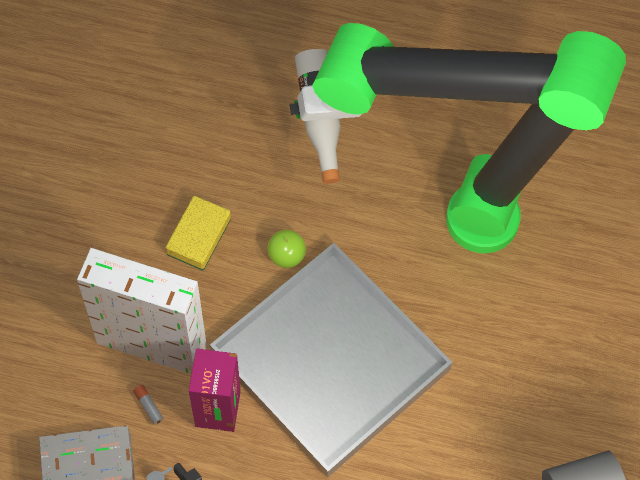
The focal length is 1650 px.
| spatial distance the sponge at (x=198, y=233) to the point at (x=615, y=120) | 0.80m. |
| the sponge at (x=198, y=233) camera distance | 2.91m. |
| distance from camera to the point at (x=615, y=120) | 3.05m. |
| the box at (x=215, y=389) depth from viewpoint | 2.63m. |
| depth at the tray at (x=332, y=358) | 2.85m. |
| depth to the point at (x=230, y=245) | 2.94m. |
| range the point at (x=487, y=250) to the tray at (x=332, y=358) | 0.34m. |
